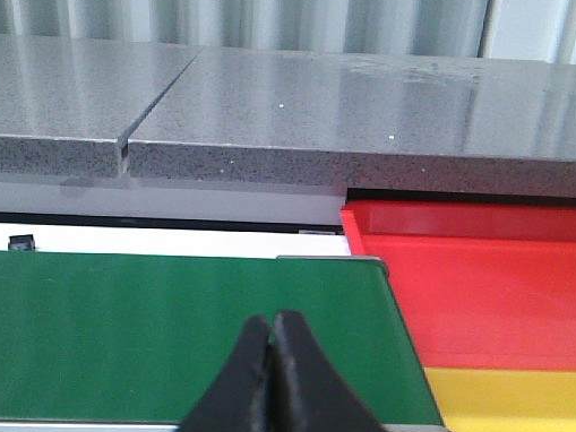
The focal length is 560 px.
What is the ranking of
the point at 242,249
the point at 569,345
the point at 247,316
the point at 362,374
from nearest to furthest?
the point at 362,374 < the point at 247,316 < the point at 569,345 < the point at 242,249

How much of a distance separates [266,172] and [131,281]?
0.217 m

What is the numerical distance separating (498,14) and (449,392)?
2.659 ft

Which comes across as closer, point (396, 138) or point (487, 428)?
point (487, 428)

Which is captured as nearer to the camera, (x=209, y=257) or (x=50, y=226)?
(x=209, y=257)

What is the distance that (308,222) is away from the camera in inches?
22.42

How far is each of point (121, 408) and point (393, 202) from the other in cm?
36.5

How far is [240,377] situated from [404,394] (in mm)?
202

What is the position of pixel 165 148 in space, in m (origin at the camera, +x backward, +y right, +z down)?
(-0.517, -0.114, -0.063)

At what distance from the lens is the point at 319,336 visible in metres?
0.306

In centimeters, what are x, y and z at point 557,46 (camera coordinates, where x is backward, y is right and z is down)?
(-98.3, 46.6, -29.3)

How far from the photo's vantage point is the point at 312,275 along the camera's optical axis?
1.183ft

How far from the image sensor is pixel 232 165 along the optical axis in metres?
0.526

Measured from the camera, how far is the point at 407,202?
1.818 feet

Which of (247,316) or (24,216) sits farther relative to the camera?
(24,216)

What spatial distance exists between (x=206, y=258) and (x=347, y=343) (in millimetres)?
119

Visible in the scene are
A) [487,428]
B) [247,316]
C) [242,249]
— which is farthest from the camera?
[242,249]

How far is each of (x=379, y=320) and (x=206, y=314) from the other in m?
0.099

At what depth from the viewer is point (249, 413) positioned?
7.7 centimetres

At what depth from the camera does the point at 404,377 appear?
0.918ft

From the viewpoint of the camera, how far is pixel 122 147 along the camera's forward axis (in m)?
0.523

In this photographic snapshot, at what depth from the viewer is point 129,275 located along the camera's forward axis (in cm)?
34.9

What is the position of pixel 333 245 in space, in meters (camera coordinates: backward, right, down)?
(-0.544, 0.044, 0.029)
